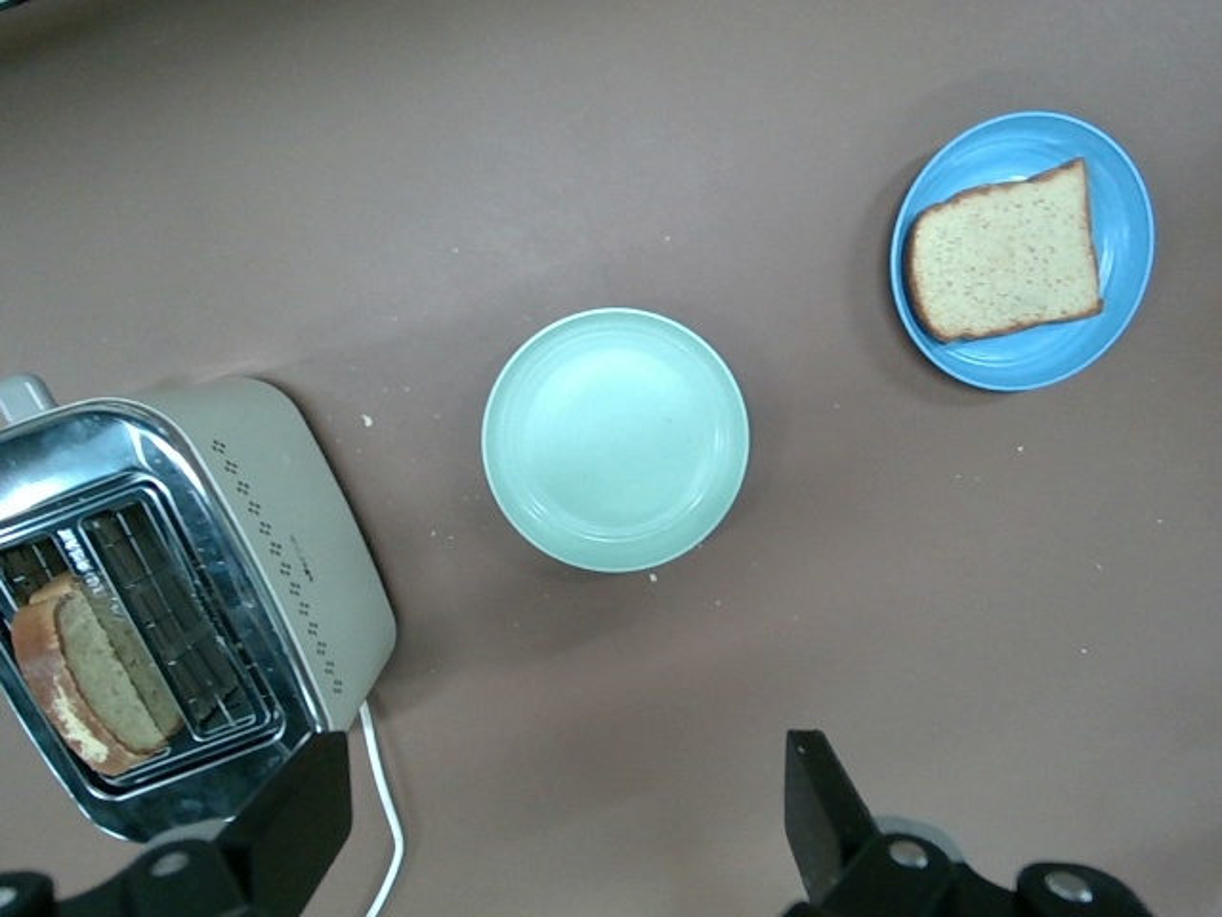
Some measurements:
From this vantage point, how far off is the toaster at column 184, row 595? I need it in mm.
431 millimeters

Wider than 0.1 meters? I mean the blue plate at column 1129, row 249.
yes

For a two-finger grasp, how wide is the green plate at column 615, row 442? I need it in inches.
7.9 inches

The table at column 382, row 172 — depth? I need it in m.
0.528 meters

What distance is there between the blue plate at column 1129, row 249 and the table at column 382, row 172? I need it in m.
0.553 meters

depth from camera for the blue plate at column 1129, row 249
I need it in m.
0.547 meters

